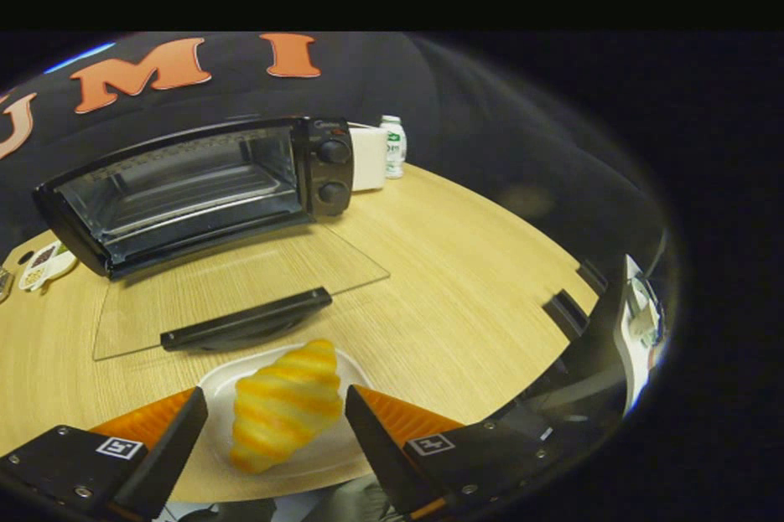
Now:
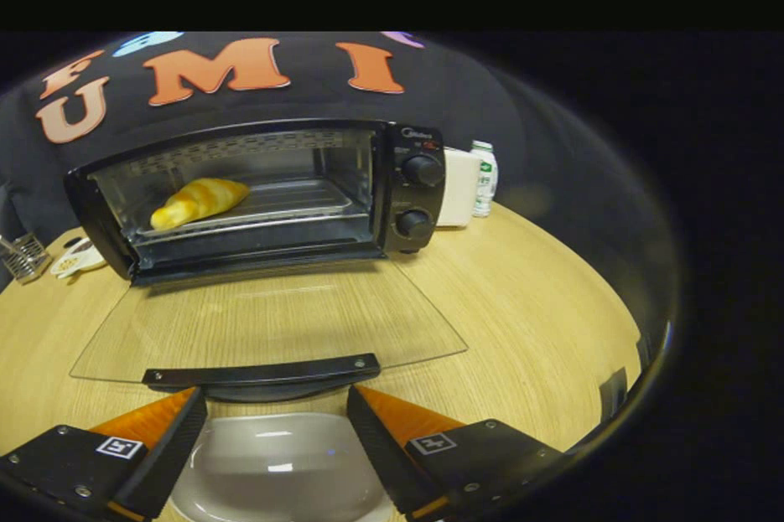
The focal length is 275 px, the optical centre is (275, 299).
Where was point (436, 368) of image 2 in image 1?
[375, 296]
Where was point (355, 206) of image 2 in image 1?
[283, 185]
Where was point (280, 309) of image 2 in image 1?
[241, 274]
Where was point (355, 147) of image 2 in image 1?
[277, 137]
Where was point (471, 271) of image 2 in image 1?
[389, 222]
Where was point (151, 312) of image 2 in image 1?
[134, 298]
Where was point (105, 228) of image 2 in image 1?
[77, 232]
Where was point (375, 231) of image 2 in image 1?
[303, 202]
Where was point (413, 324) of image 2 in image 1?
[347, 268]
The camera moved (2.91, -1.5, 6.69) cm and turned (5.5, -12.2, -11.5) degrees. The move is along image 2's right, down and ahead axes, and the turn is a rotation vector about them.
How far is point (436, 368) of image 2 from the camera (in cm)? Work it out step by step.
Same point in image 1: (375, 296)
Lens distortion: too large to triangulate
Estimated depth ≈ 19.0 cm
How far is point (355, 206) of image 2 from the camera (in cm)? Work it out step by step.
Same point in image 1: (283, 185)
Lens distortion: too large to triangulate
Estimated depth ≈ 27.6 cm
